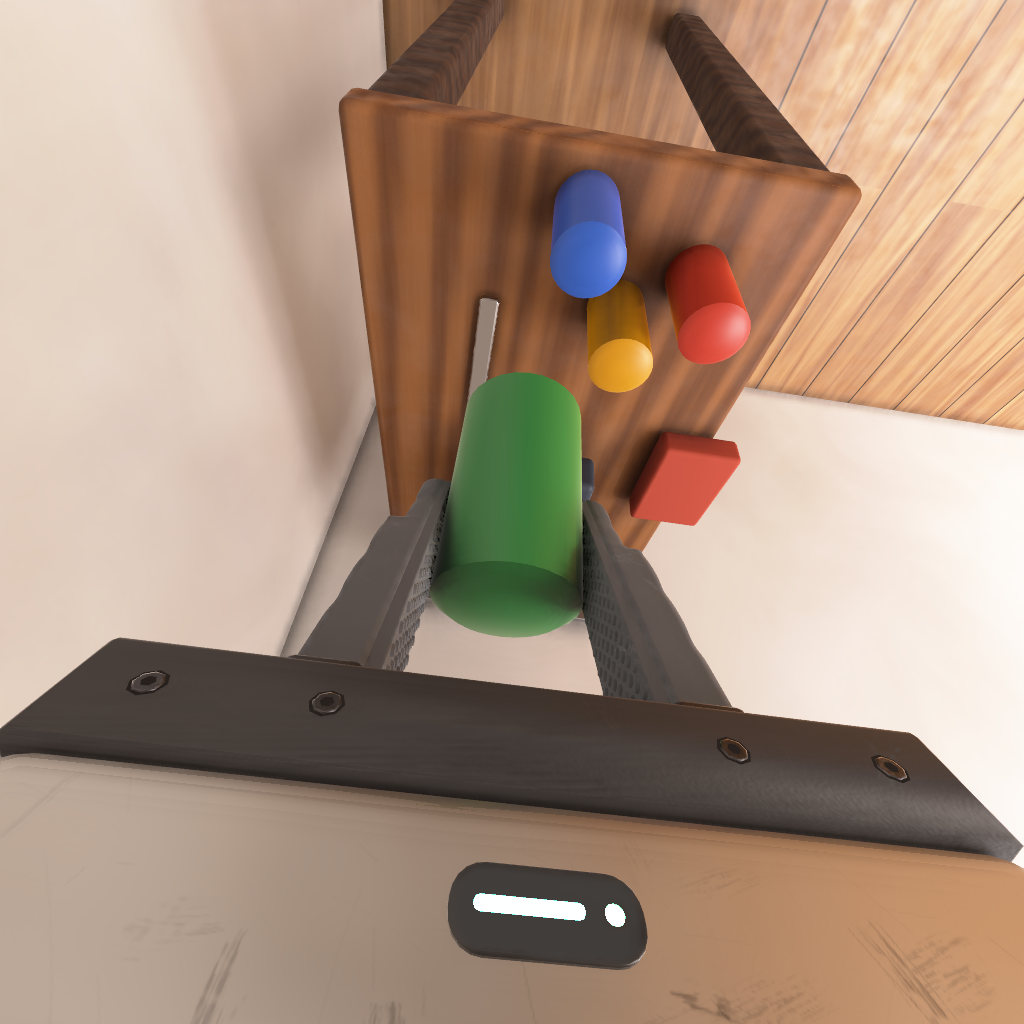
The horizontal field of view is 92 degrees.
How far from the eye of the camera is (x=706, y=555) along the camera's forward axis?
1049mm

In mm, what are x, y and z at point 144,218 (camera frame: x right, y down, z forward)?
(-299, -239, 400)

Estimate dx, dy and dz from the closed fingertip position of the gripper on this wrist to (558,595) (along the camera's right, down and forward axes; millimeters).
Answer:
(15, 24, -54)

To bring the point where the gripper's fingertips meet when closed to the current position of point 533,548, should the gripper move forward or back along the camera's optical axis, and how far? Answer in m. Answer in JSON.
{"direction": "back", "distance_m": 0.057}

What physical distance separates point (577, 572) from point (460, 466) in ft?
0.196

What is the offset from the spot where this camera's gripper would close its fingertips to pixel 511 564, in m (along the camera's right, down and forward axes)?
(0.000, 0.014, -0.062)

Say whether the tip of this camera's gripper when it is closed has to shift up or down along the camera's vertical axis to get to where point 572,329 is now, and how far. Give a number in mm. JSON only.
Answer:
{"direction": "up", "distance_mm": 179}

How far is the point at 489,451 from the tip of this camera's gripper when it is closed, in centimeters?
4.0

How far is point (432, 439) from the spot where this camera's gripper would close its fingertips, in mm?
426

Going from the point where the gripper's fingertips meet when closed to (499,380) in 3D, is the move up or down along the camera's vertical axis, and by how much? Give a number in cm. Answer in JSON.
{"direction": "up", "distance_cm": 5.6}

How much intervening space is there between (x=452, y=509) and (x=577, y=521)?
44 mm

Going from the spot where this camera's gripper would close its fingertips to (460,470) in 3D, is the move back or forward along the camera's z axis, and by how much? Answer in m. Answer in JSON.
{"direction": "back", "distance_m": 0.026}

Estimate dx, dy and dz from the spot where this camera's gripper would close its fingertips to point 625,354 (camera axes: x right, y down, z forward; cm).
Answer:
(9.0, -12.6, 17.9)

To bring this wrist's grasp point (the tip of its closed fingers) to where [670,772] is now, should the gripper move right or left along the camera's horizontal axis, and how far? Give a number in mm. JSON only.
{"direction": "right", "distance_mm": 22}

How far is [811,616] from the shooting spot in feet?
3.244

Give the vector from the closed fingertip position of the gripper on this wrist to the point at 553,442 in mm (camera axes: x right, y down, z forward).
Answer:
(16, -28, -26)

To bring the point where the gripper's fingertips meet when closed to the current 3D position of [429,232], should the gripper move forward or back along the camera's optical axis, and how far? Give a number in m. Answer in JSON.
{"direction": "forward", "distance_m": 0.209}

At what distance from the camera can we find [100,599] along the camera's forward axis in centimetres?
41.0

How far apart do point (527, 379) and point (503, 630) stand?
0.325 ft

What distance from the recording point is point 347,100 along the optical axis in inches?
13.94
